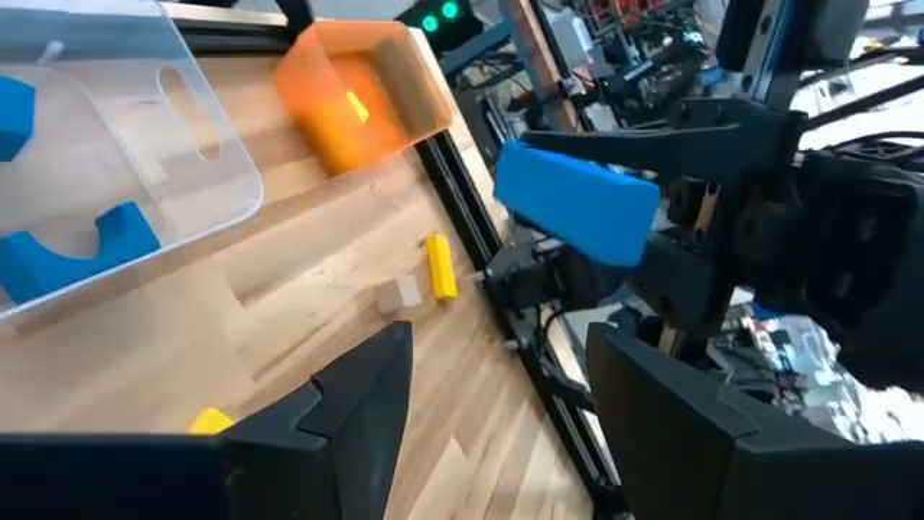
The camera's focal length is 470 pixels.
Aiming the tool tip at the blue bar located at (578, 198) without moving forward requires 27 mm to the right and 23 mm up.
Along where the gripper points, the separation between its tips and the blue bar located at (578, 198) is 58 mm.
